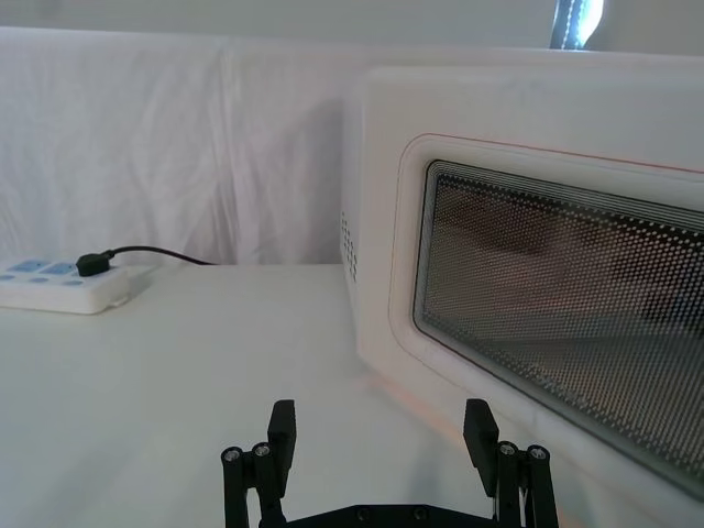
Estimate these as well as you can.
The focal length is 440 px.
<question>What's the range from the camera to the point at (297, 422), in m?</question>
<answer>0.330 m</answer>
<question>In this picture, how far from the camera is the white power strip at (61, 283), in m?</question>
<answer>0.482 m</answer>
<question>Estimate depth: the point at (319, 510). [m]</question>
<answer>0.259 m</answer>
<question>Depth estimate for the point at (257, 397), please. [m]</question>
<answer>0.357 m</answer>
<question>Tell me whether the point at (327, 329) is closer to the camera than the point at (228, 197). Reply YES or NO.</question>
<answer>YES</answer>
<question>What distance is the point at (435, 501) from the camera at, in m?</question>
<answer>0.267 m</answer>
